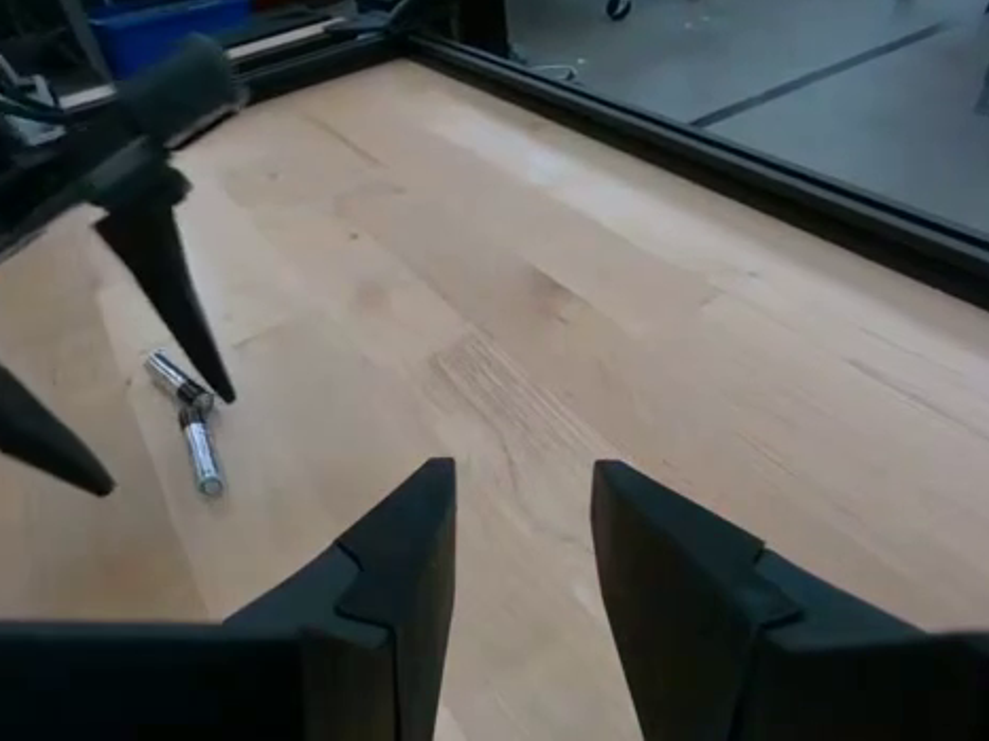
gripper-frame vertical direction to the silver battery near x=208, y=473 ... down
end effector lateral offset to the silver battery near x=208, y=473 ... 4.1 inches left
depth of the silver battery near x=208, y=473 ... 9.7 inches
